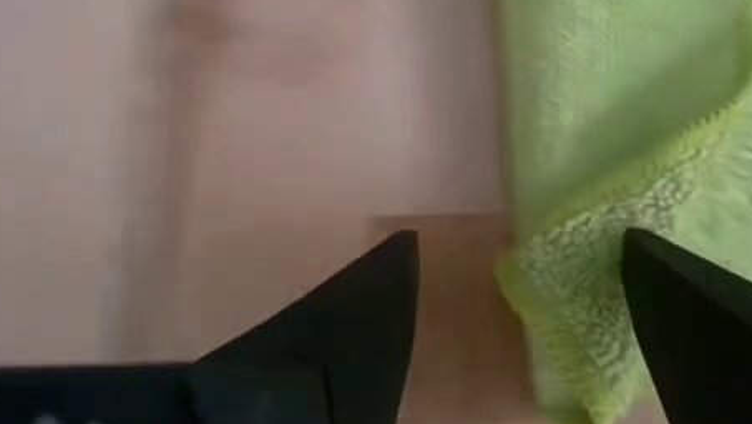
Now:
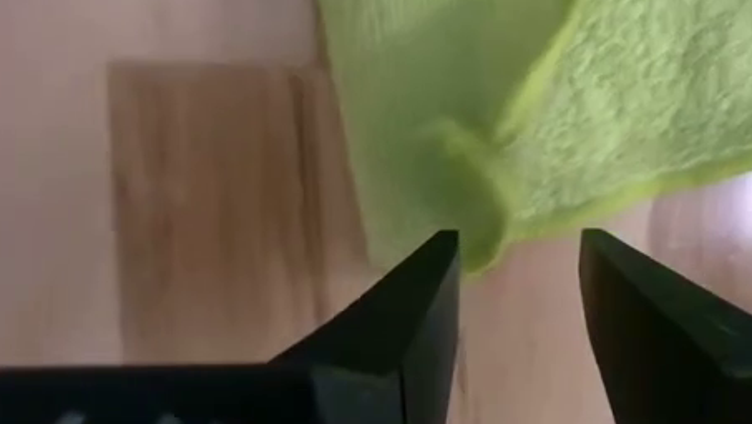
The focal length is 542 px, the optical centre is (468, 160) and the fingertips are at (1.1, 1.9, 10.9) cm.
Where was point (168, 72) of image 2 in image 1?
[415, 222]
